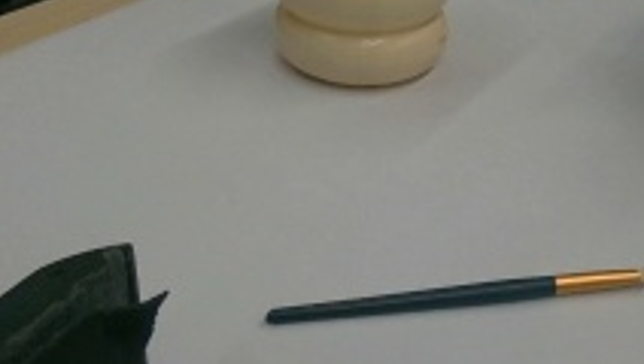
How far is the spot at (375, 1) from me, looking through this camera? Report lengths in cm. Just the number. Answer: 34.3
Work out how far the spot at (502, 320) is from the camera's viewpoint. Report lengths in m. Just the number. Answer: 0.240
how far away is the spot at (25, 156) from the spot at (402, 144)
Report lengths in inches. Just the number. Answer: 7.1
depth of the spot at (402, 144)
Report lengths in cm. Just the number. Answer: 33.4
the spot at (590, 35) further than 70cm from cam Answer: Nope
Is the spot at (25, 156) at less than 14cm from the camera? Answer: Nope
